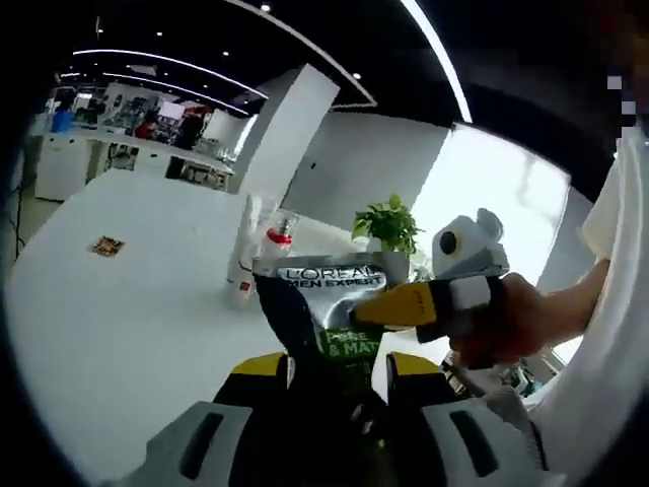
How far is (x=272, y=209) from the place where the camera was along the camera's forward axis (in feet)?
1.045

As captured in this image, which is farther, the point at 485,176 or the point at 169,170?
the point at 169,170

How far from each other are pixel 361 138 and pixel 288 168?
4.014 feet

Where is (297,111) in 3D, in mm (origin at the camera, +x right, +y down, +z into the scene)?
(-472, -1871, 2261)

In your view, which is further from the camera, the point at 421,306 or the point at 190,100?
the point at 190,100

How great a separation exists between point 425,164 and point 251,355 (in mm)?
2755

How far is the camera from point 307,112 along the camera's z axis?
2349mm

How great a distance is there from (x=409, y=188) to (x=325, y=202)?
127.2 cm

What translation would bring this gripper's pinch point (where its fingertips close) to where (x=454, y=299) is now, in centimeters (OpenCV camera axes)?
(8.4, -2.1, 0.3)

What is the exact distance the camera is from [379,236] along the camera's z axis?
1076 mm

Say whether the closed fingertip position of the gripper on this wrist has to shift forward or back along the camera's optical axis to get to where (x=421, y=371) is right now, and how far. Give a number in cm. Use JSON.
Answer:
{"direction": "back", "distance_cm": 4.3}

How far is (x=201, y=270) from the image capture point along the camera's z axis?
1.147 feet

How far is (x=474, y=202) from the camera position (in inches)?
78.29

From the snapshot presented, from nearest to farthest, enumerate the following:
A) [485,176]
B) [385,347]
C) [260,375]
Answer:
[260,375] < [385,347] < [485,176]

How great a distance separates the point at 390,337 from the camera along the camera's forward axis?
0.481 m

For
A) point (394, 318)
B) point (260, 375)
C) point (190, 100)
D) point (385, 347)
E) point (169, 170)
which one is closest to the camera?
point (260, 375)

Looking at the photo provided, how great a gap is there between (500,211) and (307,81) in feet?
9.239

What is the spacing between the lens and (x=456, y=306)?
127mm

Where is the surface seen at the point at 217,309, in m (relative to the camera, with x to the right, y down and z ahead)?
(-0.181, 0.082, 0.289)

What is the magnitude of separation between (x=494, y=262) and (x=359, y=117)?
11.893 feet

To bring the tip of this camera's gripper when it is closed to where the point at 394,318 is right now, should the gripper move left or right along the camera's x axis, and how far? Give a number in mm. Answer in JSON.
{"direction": "right", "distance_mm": 39}

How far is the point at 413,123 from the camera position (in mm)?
2442

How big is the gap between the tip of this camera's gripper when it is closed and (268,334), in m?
0.218

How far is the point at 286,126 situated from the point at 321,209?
1.340 metres

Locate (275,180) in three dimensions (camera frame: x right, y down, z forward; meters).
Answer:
(-0.787, -1.023, 2.651)

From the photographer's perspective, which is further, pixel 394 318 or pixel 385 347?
pixel 385 347

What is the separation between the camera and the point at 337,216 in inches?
117.96
